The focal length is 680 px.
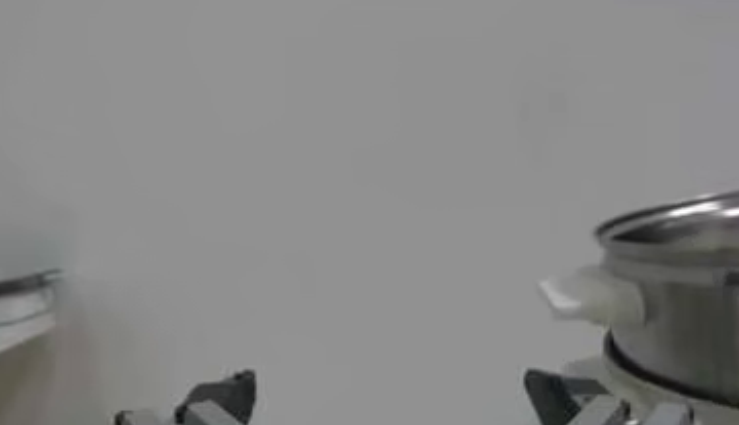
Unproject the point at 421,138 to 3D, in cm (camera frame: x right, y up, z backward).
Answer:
(5.0, 7.1, -65.7)

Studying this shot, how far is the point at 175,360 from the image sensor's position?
0.673 metres

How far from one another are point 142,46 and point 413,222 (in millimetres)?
315

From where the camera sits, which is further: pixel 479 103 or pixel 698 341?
pixel 479 103

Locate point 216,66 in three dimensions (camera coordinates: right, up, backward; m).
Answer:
(-0.149, 0.141, -0.654)

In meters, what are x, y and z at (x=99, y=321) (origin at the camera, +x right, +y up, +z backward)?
(-0.272, -0.109, -0.670)

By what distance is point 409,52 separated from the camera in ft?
2.139

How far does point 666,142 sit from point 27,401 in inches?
27.04

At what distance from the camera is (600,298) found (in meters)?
0.351

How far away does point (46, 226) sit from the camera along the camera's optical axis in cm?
66.4

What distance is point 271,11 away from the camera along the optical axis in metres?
0.650

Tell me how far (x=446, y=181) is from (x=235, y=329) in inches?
10.07

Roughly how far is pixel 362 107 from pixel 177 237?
8.74 inches

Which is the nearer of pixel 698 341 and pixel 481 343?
pixel 698 341

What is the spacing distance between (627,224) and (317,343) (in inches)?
13.35

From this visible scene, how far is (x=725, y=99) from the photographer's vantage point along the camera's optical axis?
2.145ft

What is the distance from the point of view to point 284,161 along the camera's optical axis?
0.659 meters

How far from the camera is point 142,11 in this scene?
2.137ft

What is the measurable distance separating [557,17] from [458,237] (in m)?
0.230

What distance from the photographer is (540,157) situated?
2.161ft

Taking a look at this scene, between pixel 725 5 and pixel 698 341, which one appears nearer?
pixel 698 341
